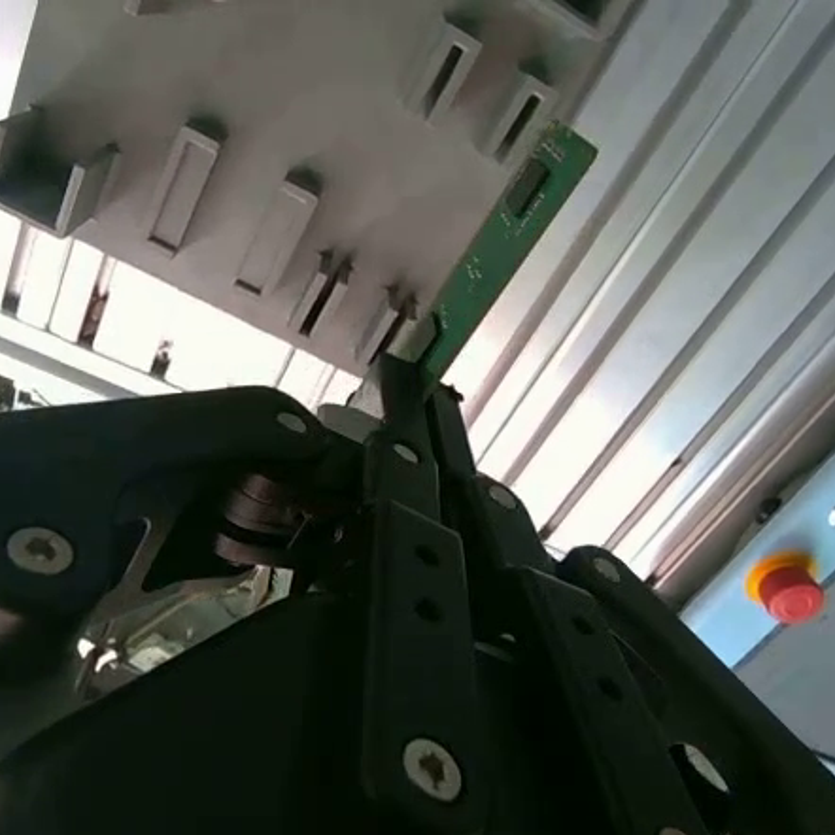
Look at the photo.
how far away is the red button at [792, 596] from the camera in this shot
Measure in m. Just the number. 0.386
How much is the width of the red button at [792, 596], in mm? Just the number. 32
